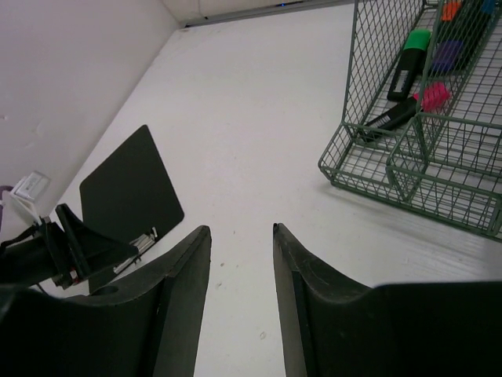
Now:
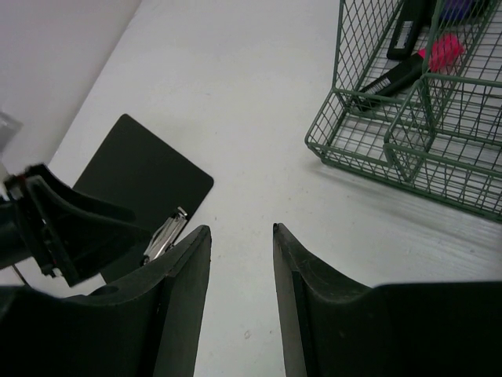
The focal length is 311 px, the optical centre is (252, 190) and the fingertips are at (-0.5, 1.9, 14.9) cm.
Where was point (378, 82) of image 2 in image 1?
[380, 119]
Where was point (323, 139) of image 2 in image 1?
[333, 164]
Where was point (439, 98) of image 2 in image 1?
[431, 133]
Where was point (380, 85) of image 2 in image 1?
[382, 121]
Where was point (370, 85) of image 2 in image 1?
[373, 121]
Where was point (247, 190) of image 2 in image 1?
[264, 207]
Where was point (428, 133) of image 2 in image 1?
[422, 161]
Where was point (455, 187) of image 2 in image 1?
[446, 205]
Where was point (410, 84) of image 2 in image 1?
[406, 121]
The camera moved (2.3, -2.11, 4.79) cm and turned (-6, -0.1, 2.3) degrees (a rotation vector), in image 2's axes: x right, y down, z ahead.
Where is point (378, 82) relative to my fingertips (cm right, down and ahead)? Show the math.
Same point in image 1: (380, 119)
Lens distortion: small
Without the rotation = (380, 119) rotated by (6, 0.1, -2.3) degrees = (381, 78)
Parallax in y = 78 - 82 = -4 px, too small to triangulate
Depth by eye ~ 31.2 cm
Right of the camera ~ 12.8 cm
Down from the camera ~ -10.9 cm
From the fingertips = (right, down, depth) - fingertips = (12.8, -10.9, 31.2) - (-0.5, 1.9, 14.9) = (13.3, -12.8, 16.3) cm
Between the fingers? no
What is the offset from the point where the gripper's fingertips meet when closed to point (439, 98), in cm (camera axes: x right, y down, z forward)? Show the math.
Same point in image 1: (431, 133)
Lens distortion: small
Without the rotation = (431, 133) rotated by (6, 0.1, -2.3) degrees = (433, 91)
Parallax in y = 91 - 98 = -7 px, too small to triangulate
Depth by eye ~ 28.4 cm
Right of the camera ~ 17.3 cm
Down from the camera ~ -8.5 cm
From the fingertips = (right, down, depth) - fingertips = (17.3, -8.5, 28.4) - (-0.5, 1.9, 14.9) = (17.8, -10.4, 13.5) cm
Between the fingers? no
